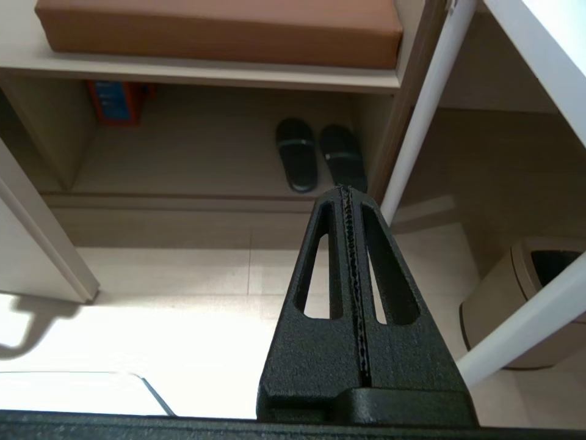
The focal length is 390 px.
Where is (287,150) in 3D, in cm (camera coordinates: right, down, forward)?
(-1.5, -19.3, 110.4)

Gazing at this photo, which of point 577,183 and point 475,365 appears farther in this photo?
point 577,183

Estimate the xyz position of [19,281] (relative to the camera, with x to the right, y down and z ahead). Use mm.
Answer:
(-584, 132, 850)

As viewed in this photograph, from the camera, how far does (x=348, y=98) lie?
4.120ft

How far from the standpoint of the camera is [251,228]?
1.05m

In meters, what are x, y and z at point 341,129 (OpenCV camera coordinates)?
(0.144, -0.263, 1.150)

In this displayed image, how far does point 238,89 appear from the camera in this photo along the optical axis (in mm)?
1250

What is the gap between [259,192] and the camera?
105.6cm

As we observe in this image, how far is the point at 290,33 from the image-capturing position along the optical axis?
74.3 cm

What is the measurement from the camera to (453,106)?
54.88 inches

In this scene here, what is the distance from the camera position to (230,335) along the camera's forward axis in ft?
2.92

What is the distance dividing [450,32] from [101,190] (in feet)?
2.90

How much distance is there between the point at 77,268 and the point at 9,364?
0.795 feet

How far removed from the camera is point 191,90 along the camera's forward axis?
48.71 inches

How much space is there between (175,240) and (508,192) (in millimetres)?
987

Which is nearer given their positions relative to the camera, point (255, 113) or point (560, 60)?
point (560, 60)

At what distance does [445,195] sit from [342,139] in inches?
13.90

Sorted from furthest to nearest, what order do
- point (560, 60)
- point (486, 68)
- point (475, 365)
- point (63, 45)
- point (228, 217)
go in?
point (486, 68) → point (228, 217) → point (63, 45) → point (475, 365) → point (560, 60)

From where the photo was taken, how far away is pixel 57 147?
945 mm

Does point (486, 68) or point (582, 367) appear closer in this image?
point (582, 367)

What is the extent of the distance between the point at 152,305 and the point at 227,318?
0.586 feet

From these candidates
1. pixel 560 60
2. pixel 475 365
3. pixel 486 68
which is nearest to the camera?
pixel 560 60

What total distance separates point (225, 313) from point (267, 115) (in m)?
0.61
